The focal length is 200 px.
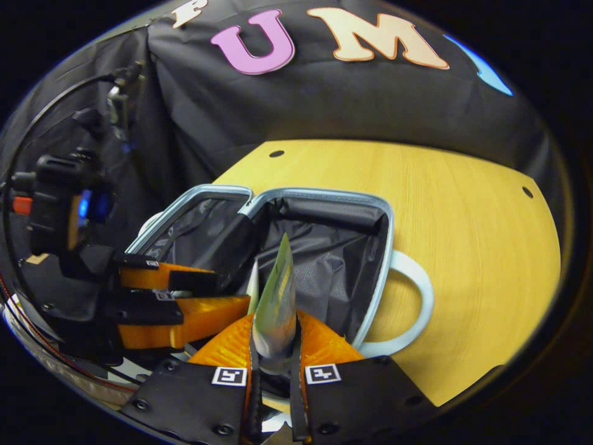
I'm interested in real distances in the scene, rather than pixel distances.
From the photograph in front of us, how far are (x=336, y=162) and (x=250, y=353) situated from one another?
22.43 inches

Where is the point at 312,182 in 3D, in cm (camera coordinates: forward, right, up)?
(50.6, 4.4, 12.0)

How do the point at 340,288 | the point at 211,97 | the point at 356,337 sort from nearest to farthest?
1. the point at 356,337
2. the point at 340,288
3. the point at 211,97

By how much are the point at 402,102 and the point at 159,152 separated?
94.7 centimetres

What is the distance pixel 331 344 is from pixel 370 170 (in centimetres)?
50.2

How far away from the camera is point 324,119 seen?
586mm

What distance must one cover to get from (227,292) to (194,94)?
2.830 ft

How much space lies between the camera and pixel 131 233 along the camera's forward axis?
0.758 m

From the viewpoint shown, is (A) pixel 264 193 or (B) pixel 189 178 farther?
(B) pixel 189 178

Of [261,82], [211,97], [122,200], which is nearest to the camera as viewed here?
[261,82]

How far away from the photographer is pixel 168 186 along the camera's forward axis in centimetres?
74.2

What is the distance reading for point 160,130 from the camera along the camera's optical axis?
2.032 feet

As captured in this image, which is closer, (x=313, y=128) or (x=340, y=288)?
(x=340, y=288)

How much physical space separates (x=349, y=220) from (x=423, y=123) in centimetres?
49.7

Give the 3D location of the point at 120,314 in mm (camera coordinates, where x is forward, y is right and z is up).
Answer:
(74, -110, -68)

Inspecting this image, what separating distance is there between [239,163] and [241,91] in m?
0.331

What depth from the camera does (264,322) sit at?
0.283 ft

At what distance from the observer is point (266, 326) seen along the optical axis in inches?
3.38

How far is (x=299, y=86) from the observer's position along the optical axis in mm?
499

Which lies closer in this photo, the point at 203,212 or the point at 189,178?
the point at 203,212

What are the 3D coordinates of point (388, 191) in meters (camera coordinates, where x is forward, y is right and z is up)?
(0.422, 0.217, 0.081)

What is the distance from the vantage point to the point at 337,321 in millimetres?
234

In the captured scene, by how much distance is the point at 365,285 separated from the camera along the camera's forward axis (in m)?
0.250
